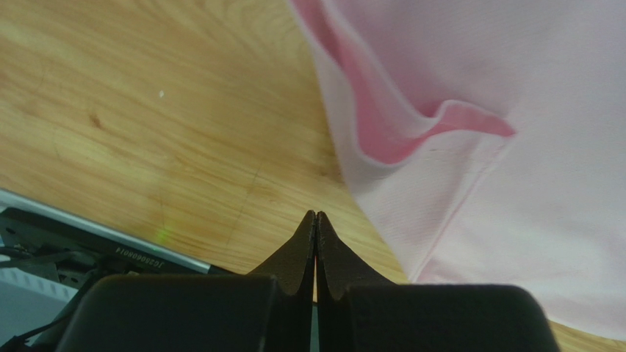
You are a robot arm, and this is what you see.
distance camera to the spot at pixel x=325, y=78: 5.3 in.
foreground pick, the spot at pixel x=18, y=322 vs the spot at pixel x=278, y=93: The spot at pixel x=278, y=93.
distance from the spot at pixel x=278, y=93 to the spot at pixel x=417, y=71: 2.4 in.
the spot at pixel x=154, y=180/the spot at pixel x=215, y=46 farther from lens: The spot at pixel x=154, y=180.
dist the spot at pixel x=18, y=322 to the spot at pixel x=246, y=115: 14.8 in.
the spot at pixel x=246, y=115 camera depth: 6.0 in.
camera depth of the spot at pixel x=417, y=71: 5.0 in.
